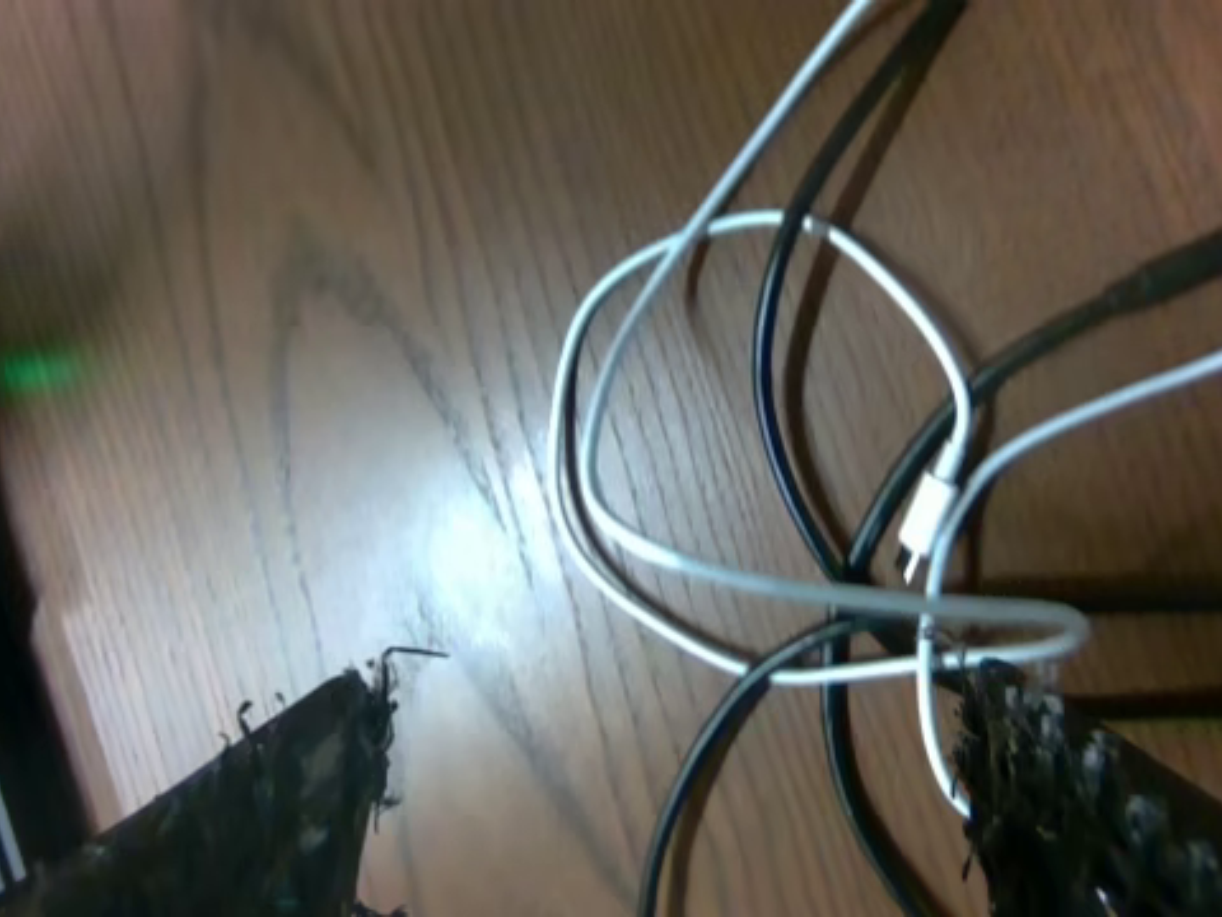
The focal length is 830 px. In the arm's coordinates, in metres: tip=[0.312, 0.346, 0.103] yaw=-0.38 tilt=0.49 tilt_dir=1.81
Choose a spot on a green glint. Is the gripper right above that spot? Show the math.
Green glint: at (31, 375)
Where the gripper would land: (785, 583)
Error right in the picture ~ -0.261 m
Error up in the picture ~ 0.054 m
Picture right, in the arm's axes = (cos(yaw), sin(yaw)) = (cos(-0.38), sin(-0.38)) = (0.929, -0.371)
Picture up, in the arm's axes = (-sin(yaw), cos(yaw)) = (0.371, 0.929)
Move = error right * picture right + error up * picture up = -0.261 * (0.929, -0.371) + 0.054 * (0.371, 0.929) = (-0.222, 0.147) m
New position = tip + move = (0.312, 0.346) + (-0.222, 0.147) = (0.090, 0.493) m
Distance to move = sqrt((-0.222)**2 + 0.147**2) = 0.266 m
Lined up (within 0.02 m)? 0.266 >= 0.02, so no
